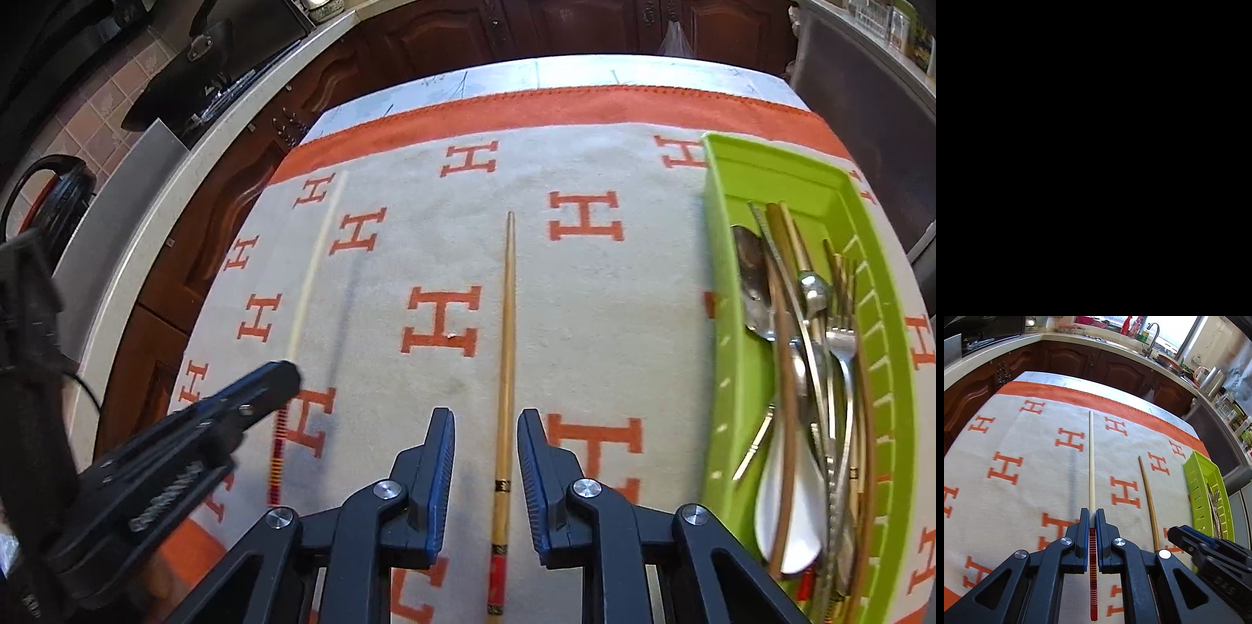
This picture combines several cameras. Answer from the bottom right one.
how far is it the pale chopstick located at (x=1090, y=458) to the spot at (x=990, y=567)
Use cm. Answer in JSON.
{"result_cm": 17.0}
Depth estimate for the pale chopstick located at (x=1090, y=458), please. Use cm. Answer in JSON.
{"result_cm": 15.5}
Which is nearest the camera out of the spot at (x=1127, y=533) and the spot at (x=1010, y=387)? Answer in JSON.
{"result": "spot at (x=1127, y=533)"}
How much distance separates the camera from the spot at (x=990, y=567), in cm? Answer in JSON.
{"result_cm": 9.8}
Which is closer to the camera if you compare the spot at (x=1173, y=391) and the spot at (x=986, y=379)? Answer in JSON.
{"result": "spot at (x=986, y=379)"}
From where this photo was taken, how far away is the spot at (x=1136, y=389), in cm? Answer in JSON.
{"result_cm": 83.1}
